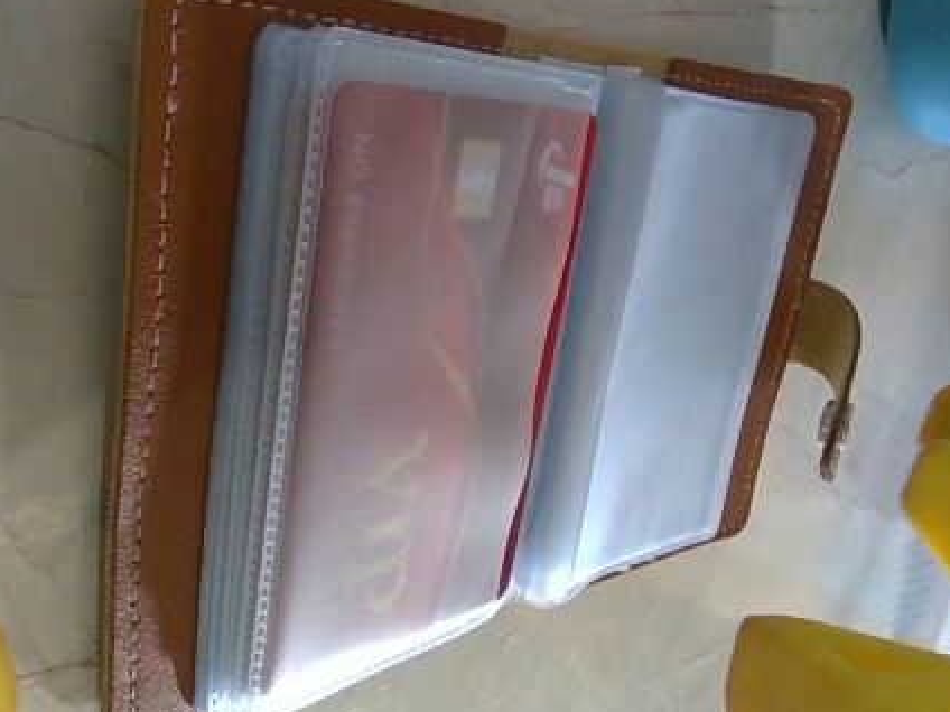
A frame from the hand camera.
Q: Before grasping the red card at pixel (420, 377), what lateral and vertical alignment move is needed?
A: right by 0.008 metres / up by 0.012 metres
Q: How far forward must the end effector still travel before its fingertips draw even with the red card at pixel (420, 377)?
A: roughly 0.042 metres
